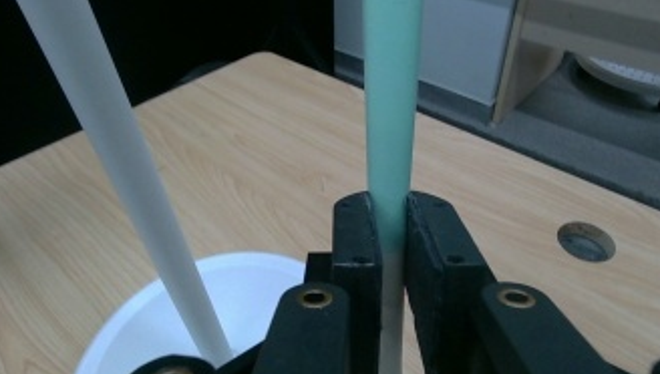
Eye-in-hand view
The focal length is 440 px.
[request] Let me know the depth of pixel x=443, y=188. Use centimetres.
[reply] 44.9
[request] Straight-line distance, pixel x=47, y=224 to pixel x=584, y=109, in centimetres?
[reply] 172.0
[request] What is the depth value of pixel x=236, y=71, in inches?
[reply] 26.4
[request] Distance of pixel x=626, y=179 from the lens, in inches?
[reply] 50.9
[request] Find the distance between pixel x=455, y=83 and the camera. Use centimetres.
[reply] 156.3
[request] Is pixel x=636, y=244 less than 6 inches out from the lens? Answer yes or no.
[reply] no
